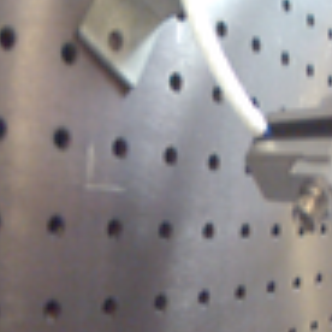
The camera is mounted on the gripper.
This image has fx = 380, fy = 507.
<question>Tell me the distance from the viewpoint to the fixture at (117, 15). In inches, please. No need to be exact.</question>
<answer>6 in</answer>
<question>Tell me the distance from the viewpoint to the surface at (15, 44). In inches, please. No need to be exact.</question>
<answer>5 in</answer>
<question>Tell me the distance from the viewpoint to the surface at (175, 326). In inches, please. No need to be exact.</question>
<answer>7 in</answer>
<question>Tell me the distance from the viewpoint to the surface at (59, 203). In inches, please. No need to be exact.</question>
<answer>5 in</answer>
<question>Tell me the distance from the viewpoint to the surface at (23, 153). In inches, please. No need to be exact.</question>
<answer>5 in</answer>
